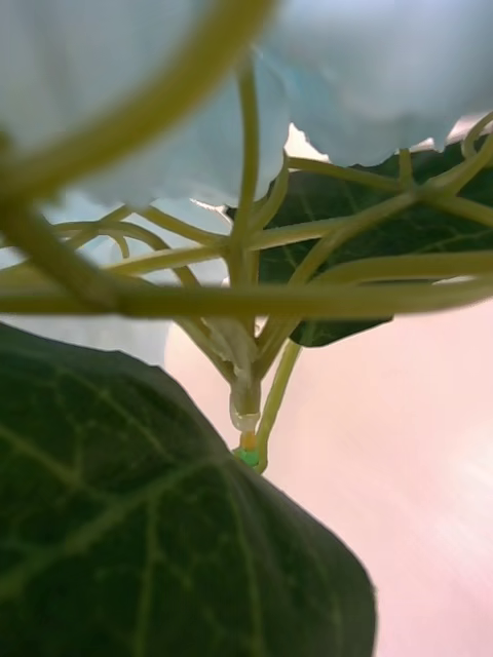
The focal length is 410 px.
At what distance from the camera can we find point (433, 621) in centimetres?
19.3

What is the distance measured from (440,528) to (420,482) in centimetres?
2.3

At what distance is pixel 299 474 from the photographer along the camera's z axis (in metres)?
0.20

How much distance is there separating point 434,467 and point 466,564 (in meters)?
0.05

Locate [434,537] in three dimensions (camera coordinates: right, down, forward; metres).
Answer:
(0.090, 0.097, 0.186)

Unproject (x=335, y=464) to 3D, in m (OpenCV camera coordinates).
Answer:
(0.046, 0.065, 0.195)

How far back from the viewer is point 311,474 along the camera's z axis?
0.20 meters

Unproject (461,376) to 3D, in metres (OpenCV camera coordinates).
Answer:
(0.094, 0.020, 0.171)

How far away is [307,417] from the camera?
19.6cm

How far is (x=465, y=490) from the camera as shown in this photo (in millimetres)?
178

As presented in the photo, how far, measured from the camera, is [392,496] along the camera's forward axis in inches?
7.45

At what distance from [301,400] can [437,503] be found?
7.7cm

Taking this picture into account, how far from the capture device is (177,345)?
8.29 inches

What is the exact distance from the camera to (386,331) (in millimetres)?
178

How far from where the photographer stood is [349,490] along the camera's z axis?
19.5cm

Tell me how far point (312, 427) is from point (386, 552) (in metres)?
0.07

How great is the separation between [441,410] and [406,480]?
0.04 metres
